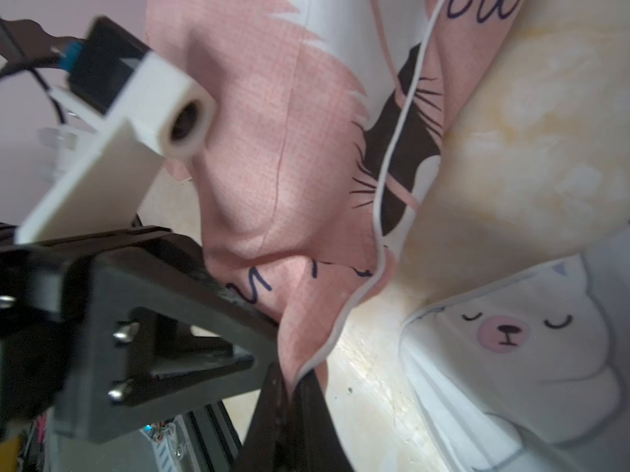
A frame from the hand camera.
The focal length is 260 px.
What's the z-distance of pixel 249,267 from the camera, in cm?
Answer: about 11.9 cm
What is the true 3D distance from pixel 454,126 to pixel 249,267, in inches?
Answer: about 6.6 in
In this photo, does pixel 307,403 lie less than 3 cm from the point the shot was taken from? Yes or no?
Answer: no
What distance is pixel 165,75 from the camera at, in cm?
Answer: about 9.6 cm
